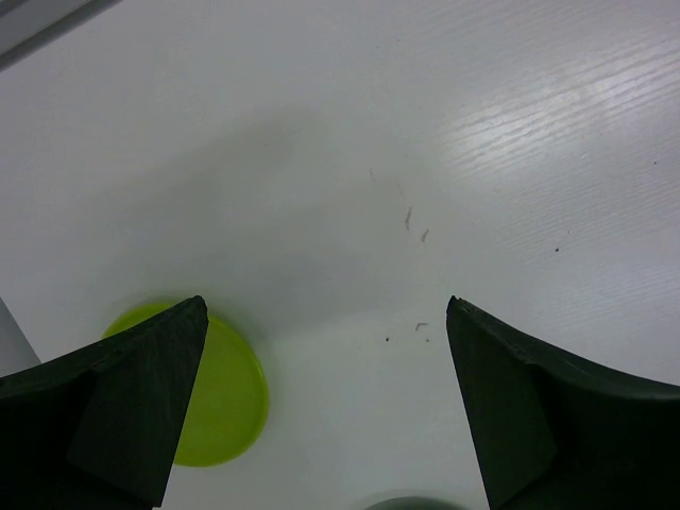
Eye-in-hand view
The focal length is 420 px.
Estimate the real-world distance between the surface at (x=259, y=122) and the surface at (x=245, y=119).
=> about 10 millimetres
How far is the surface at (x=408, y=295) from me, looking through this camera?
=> about 310 millimetres
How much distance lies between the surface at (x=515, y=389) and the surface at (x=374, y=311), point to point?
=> about 226 millimetres
